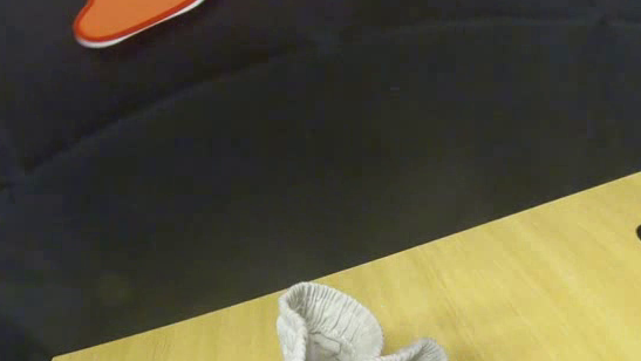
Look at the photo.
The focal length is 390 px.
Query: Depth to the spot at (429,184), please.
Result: Approx. 40.0 centimetres.
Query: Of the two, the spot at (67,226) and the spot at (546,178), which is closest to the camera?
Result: The spot at (67,226).
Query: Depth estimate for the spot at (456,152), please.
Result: Approx. 39.5 centimetres.
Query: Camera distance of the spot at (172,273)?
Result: Approx. 39.1 centimetres.
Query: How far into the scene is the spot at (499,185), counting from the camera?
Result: Approx. 40.7 centimetres.
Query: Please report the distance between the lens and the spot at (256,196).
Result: Approx. 38.1 centimetres.
